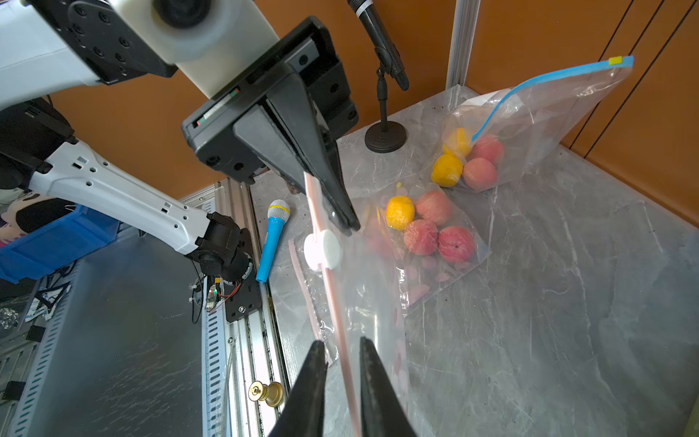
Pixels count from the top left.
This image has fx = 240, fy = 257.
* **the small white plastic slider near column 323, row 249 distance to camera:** 0.103 meters
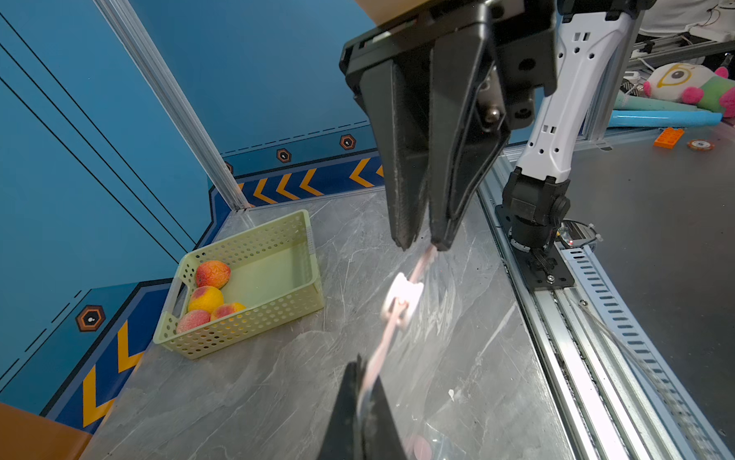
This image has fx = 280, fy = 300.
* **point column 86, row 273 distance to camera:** 0.504 meters
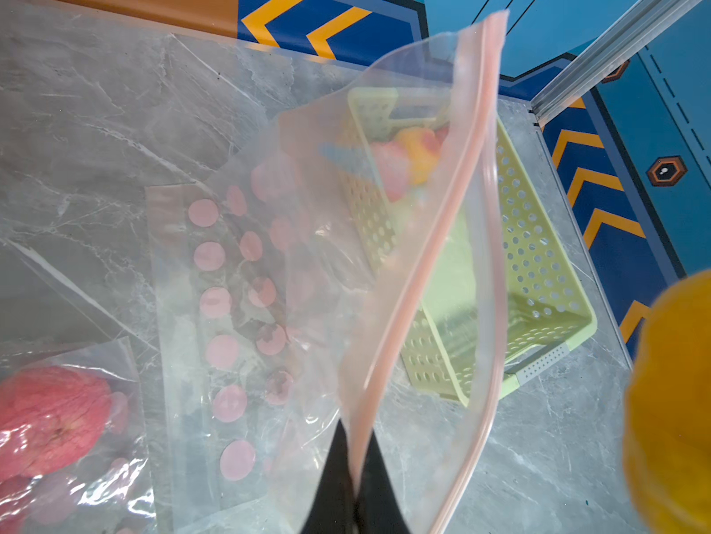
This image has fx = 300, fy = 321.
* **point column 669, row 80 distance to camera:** 0.457 meters
